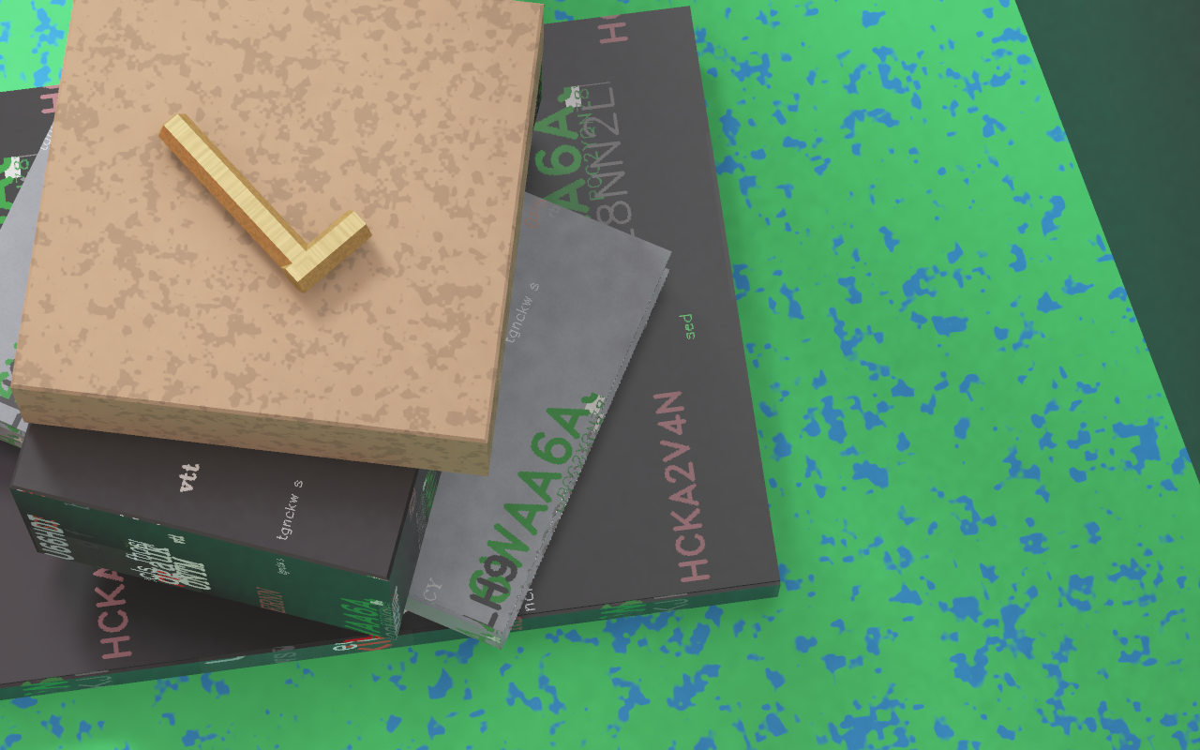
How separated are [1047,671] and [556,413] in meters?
0.153

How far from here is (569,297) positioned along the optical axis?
46.03 inches

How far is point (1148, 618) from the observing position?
3.870ft

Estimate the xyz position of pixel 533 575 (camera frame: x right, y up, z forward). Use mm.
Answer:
(-18, -55, 1163)

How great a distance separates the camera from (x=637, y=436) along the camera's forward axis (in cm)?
117.6

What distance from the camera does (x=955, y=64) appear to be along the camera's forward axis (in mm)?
1225

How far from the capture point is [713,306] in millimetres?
1187

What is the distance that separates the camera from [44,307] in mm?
1061

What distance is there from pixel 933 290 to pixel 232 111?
0.231 meters

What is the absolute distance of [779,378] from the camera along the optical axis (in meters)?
1.197

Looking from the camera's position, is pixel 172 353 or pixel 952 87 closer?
pixel 172 353

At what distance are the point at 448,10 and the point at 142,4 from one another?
0.078m

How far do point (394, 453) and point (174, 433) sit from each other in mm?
56

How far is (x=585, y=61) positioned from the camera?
3.961 ft

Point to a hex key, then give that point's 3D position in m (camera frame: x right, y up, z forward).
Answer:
[260,212], at (-0.084, 0.040, 1.061)

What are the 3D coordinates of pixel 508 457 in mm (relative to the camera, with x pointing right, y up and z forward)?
(-25, -22, 1156)

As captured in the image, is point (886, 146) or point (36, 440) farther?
point (886, 146)
